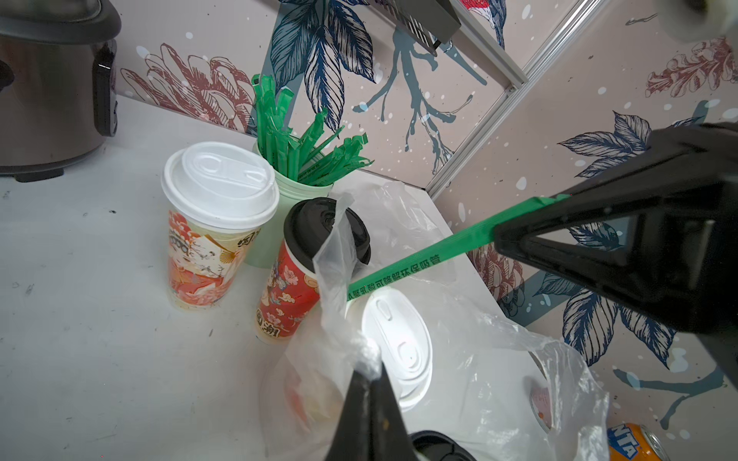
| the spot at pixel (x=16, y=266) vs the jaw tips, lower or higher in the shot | higher |
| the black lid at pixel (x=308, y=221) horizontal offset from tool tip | 51 millimeters to the left |
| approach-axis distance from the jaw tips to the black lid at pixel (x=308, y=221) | 144 millimeters |
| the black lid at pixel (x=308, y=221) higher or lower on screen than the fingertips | higher |
